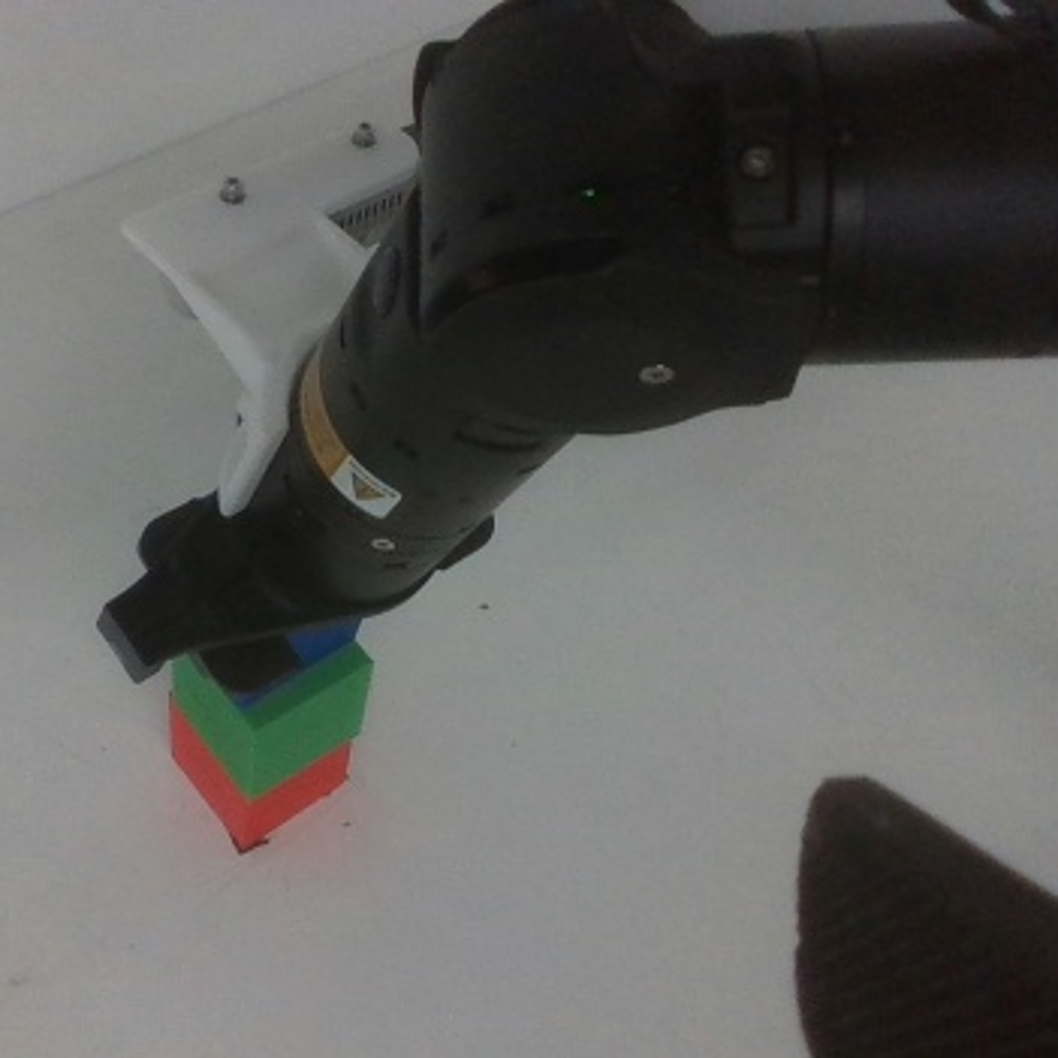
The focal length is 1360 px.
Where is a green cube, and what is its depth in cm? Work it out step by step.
Position in the image: (266, 739)
Edges: (197, 730), (359, 715)
Apparent size = √((359 − 197)² + (730 − 715)²) = 163 px
Real size ≈ 5.8 cm
Depth = focal length × real size / apparent size = 1360 × 5.8 / 163 = 48.4 cm
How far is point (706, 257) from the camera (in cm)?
21.3
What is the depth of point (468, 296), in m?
0.23
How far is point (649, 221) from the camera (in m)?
0.21
